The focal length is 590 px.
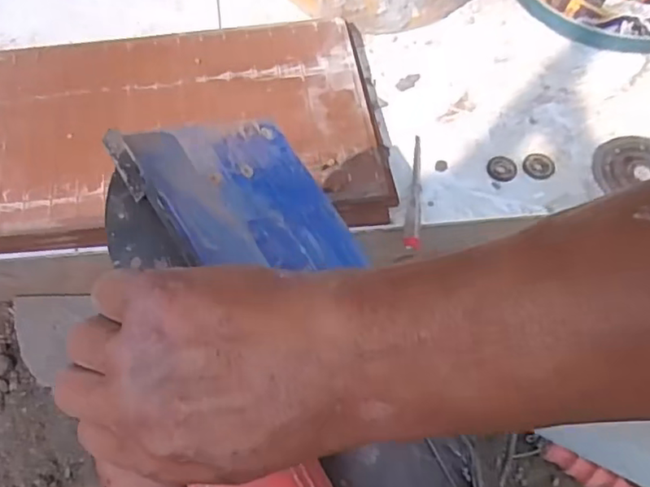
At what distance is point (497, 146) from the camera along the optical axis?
26.63 inches

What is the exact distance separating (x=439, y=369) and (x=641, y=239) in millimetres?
59

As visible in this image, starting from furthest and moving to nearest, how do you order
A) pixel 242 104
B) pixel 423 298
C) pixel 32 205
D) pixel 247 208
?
pixel 242 104 → pixel 32 205 → pixel 247 208 → pixel 423 298

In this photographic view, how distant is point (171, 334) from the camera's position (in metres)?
0.199

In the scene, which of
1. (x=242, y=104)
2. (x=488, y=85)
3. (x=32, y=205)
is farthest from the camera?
(x=488, y=85)

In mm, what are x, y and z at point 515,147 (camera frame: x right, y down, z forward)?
(198, -103, 677)

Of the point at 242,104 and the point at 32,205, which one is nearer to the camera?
the point at 32,205

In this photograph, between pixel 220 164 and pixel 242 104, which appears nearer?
pixel 220 164

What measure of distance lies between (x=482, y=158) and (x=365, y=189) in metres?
0.152

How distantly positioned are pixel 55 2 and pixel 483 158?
0.587 meters

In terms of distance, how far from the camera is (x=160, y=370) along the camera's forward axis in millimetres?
198

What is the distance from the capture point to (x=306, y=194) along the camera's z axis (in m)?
0.377

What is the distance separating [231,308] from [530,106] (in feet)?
1.971

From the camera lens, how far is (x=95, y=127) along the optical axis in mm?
595

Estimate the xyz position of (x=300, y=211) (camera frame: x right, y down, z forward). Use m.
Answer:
(-0.017, -0.019, 0.363)

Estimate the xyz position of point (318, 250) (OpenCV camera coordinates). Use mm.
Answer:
(-6, 4, 352)

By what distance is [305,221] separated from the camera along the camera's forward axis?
360 millimetres

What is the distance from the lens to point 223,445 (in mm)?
199

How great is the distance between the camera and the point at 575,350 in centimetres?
15.8

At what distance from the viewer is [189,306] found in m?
0.201

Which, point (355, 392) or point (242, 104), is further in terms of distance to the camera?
point (242, 104)

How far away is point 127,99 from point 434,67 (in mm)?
367

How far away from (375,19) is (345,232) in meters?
0.443
